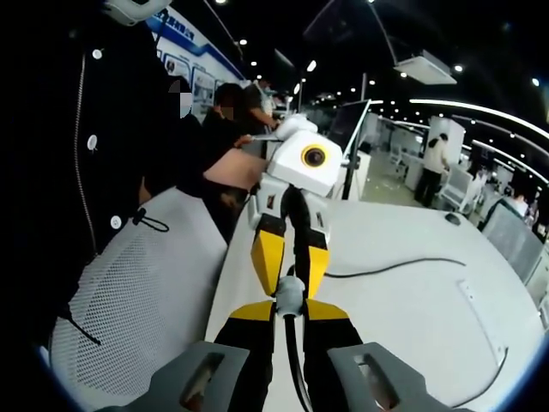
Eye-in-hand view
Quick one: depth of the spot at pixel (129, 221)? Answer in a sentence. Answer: The distance from the camera to the spot at pixel (129, 221) comes out to 19.6 centimetres.
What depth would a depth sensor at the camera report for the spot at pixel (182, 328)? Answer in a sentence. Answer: In camera coordinates, the spot at pixel (182, 328) has a depth of 20.1 centimetres.
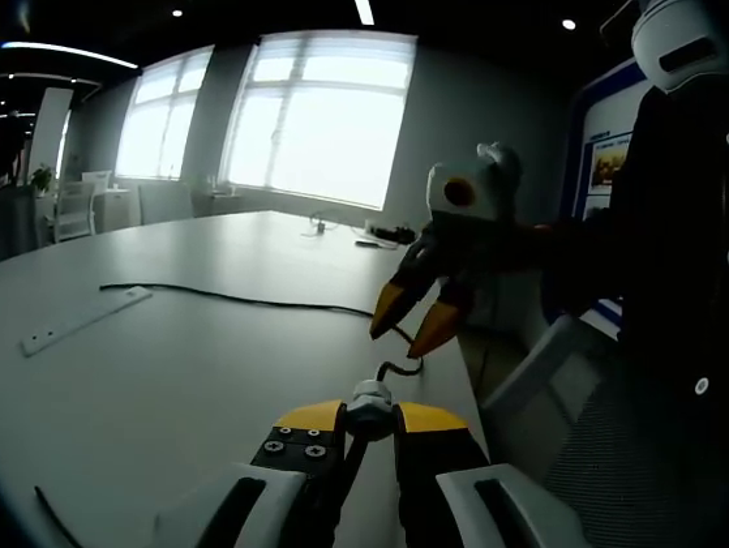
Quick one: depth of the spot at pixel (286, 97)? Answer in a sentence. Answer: The distance from the camera to the spot at pixel (286, 97) comes out to 230.8 centimetres.
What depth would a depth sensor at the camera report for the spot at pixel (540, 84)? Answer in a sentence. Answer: In camera coordinates, the spot at pixel (540, 84) has a depth of 173.3 centimetres.
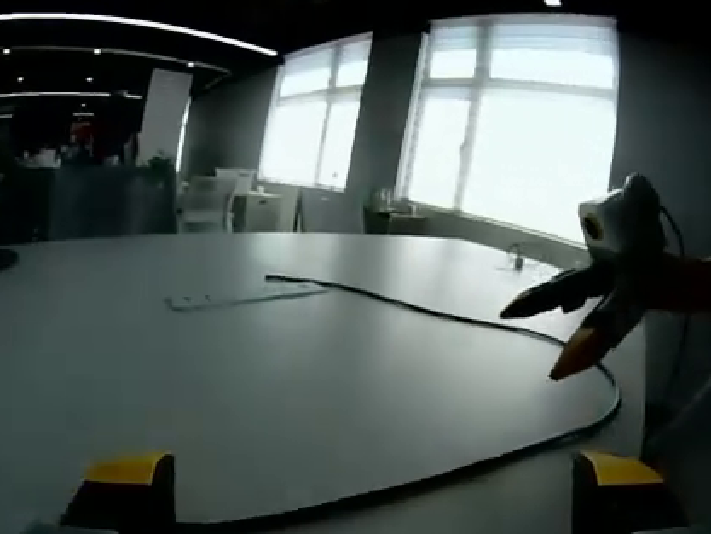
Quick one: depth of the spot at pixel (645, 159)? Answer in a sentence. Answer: The distance from the camera to the spot at pixel (645, 159) comes out to 168.3 centimetres.
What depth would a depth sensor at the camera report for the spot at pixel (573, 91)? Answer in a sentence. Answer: In camera coordinates, the spot at pixel (573, 91) has a depth of 204.6 centimetres.
